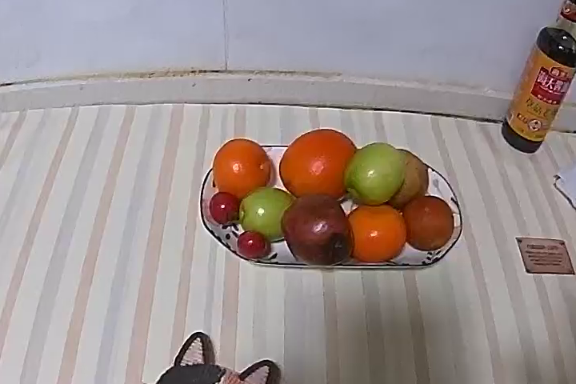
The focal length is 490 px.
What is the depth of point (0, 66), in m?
0.591
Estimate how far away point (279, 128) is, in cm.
59.5
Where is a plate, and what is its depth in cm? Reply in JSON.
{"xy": [439, 185], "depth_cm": 50.4}
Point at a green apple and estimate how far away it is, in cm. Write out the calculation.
Pixel: (377, 170)
Edge pixels: (375, 143), (375, 204)
Span in pixels = 204 - 143 = 61 px
Actual span ≈ 5.7 cm
Depth = focal length × actual span / span in pixels = 490 × 5.7 / 61 = 45.8 cm
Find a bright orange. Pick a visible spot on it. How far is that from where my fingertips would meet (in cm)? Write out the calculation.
Where the fingertips would meet: pixel (218, 381), depth ≈ 13.1 cm
Bright orange: pixel (377, 225), depth ≈ 43.6 cm
Ahead = object depth - fingertip depth = 43.6 - 13.1 = 30.5 cm
Right of the fingertips ≈ 14.6 cm
Down from the fingertips ≈ -6.1 cm
Distance = √(ahead² + right² + down²) = √(30.5² + 14.6² + (-6.1)²) = 34.4 cm
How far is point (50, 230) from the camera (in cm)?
51.9
